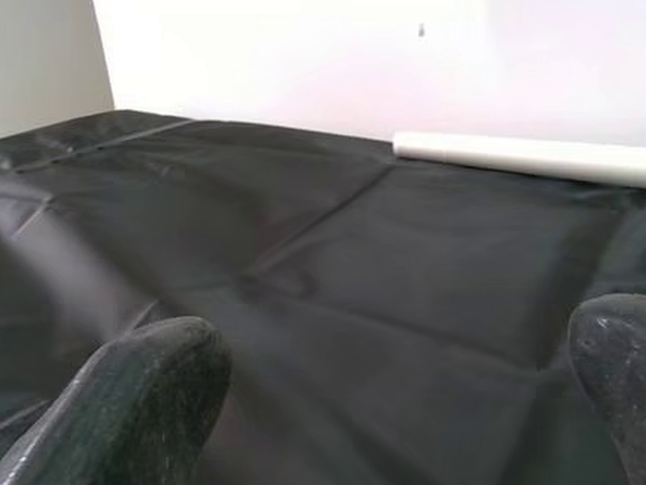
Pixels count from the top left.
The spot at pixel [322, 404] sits 249 millimeters from the camera.
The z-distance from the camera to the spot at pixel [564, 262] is 388 millimeters.
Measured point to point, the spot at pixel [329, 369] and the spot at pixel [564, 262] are 199 millimeters apart.
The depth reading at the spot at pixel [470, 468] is 214 millimeters.
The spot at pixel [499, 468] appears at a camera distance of 214 millimeters.
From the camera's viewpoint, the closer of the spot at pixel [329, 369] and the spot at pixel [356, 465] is the spot at pixel [356, 465].
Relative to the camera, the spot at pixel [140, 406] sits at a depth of 69 millimeters.
